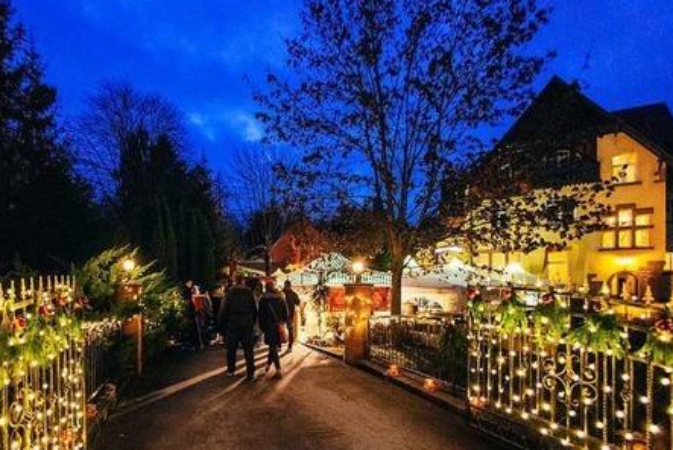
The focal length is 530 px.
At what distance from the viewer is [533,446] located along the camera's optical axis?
517 centimetres

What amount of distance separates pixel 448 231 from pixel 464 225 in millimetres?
345

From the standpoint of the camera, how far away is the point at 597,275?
926 inches

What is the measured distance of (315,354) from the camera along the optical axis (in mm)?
11954

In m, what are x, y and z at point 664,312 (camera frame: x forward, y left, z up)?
(3.97, -2.36, -0.64)

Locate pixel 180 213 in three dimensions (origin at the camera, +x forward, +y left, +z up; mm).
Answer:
(21944, 6517, 454)

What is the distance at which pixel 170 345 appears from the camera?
40.6ft

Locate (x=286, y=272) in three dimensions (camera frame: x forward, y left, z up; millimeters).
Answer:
(17362, 1656, -1584)

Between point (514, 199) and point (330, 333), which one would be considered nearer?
point (514, 199)

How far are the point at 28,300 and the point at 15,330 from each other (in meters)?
0.90

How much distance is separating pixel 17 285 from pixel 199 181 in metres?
24.2

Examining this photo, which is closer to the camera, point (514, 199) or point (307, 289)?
point (514, 199)

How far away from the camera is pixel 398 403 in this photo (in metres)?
7.22

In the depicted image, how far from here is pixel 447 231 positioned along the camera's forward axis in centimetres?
1196

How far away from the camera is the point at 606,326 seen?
4361mm

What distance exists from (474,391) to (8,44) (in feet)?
68.2

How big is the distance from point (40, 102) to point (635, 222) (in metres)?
24.2

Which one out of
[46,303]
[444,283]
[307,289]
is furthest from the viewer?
[307,289]

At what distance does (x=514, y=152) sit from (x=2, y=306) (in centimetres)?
1011

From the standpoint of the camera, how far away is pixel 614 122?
23004mm

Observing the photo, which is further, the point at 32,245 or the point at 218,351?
the point at 32,245

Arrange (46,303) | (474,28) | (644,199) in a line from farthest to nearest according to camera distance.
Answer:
(644,199), (474,28), (46,303)

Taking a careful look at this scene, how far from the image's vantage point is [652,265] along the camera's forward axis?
22.0 meters
